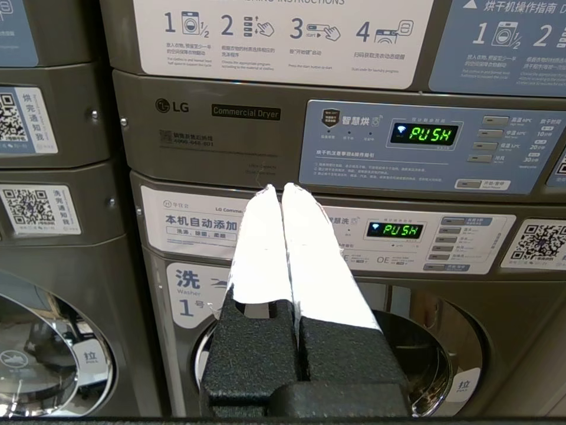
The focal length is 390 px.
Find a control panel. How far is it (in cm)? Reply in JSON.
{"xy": [433, 145], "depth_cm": 42.5}
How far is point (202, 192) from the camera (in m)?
0.489
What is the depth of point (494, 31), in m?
0.358
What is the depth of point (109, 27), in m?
0.404
